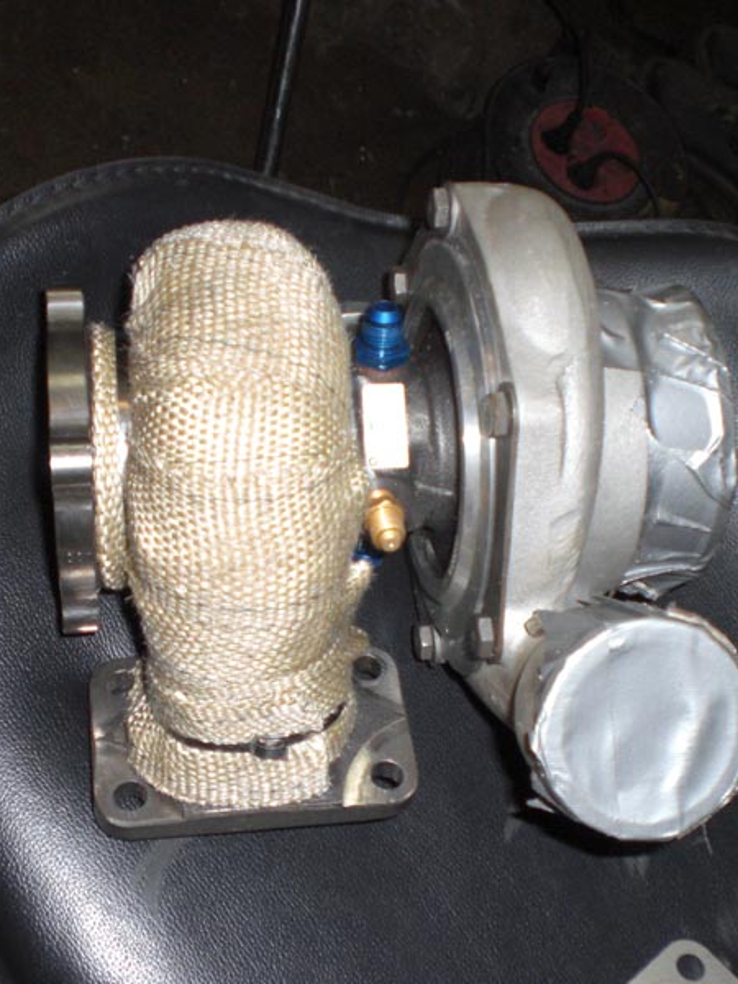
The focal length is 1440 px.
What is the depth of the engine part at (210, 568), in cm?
45.3
